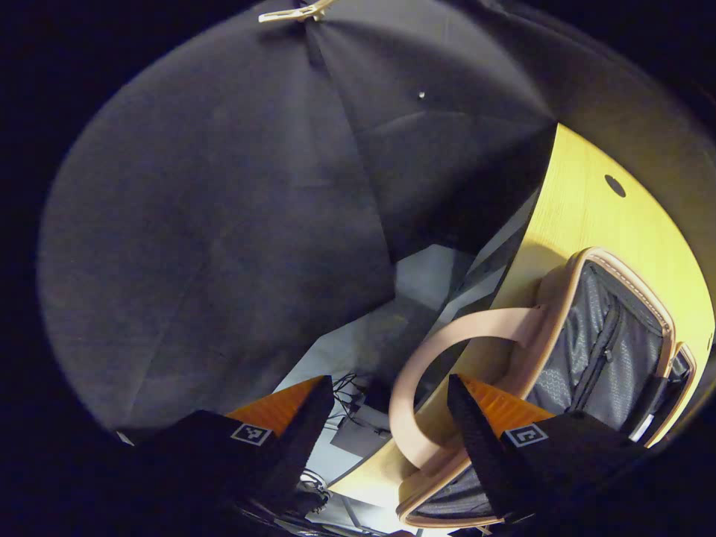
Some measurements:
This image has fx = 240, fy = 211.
Where in the image do you see the case, and how far from the camera (in mm)? (591, 260), 121 mm
Where in the image can you see a pale floor? (394, 327)
How far do you reckon the point at (304, 221) is from the point at (377, 416)? 478 mm
